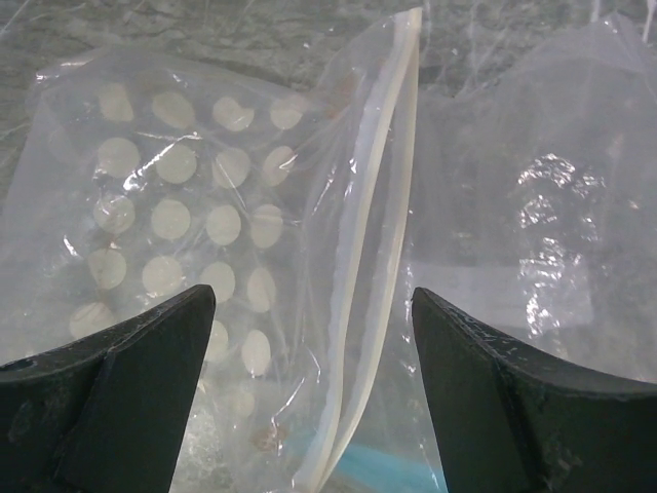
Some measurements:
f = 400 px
<question>Give the pixel coordinates of any bag. Write n/a for anything that's not in the picture.</question>
<answer>[175, 205]</answer>
